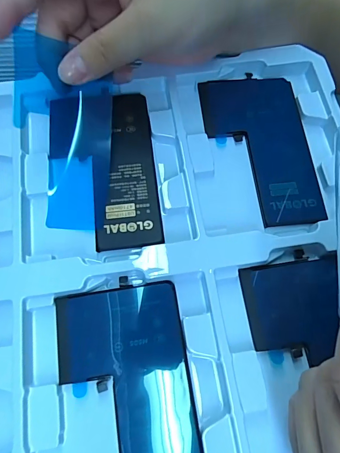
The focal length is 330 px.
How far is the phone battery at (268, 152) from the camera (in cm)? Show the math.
Endpoints: (240, 79), (280, 226)
True size ~ 10.0 cm
Size in pixels = sqrt((280 - 240)**2 + (226 - 79)**2) = 152 px
Distance from the camera = focal length * true size / size in pixels = 330 * 10.0 / 152 = 21.7 cm
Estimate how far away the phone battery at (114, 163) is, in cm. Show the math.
Endpoints: (105, 95), (105, 251)
True size ~ 9.9 cm
Size in pixels = 251 - 95 = 156 px
Distance from the camera = focal length * true size / size in pixels = 330 * 9.9 / 156 = 20.9 cm
